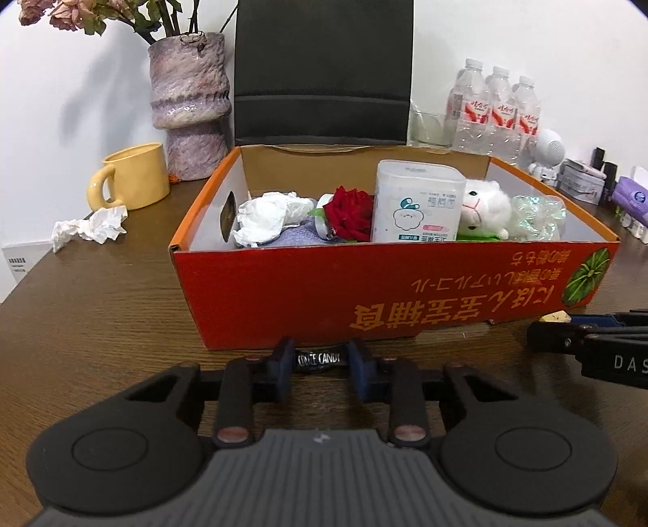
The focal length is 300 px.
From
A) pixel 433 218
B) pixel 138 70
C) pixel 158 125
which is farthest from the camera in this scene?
pixel 138 70

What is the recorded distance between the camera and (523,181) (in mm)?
288

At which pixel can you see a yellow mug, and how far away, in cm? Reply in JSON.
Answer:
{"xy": [135, 178], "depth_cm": 33.6}

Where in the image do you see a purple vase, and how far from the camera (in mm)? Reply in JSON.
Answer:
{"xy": [188, 106], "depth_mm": 366}

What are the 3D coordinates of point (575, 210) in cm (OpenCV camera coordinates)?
(24.7, -5.9, 21.3)

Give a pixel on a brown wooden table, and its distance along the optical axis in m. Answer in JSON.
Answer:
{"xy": [93, 324], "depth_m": 0.181}

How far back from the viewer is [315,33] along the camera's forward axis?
32.7cm

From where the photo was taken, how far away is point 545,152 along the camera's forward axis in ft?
1.485

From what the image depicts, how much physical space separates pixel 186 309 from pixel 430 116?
514mm

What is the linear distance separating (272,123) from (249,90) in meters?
0.062

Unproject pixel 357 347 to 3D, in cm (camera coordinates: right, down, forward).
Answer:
(1.6, 3.4, 13.2)

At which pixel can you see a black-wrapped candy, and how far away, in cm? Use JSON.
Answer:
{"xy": [318, 359], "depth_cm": 15.9}

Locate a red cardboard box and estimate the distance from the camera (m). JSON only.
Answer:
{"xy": [388, 292], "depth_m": 0.151}

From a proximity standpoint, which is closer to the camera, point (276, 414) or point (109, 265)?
point (276, 414)

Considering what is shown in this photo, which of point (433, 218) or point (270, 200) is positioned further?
point (270, 200)

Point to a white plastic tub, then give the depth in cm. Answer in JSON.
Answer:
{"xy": [417, 206], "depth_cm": 19.7}

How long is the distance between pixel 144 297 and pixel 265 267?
0.141 metres

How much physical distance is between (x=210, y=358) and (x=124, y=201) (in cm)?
31.0

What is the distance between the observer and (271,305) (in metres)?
0.148

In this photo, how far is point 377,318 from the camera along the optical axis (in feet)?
0.536

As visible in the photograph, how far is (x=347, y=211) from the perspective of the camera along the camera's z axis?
243mm

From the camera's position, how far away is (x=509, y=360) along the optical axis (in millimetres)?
162

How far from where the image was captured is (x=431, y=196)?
19.1 cm
